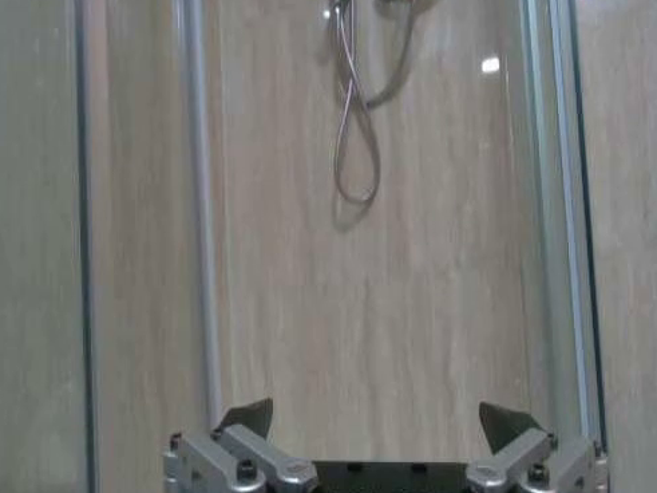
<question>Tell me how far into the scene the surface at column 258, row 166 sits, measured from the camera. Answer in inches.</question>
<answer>The surface at column 258, row 166 sits about 47.0 inches away.</answer>
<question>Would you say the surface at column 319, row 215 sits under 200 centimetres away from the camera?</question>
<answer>yes</answer>
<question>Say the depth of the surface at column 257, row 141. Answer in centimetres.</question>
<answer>The depth is 120.4 centimetres.</answer>
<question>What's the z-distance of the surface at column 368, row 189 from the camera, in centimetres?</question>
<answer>Roughly 110.3 centimetres.</answer>
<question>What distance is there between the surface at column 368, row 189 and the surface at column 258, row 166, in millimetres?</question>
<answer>About 306 millimetres, straight-line.</answer>
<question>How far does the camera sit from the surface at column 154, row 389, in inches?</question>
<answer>35.4 inches or so.</answer>
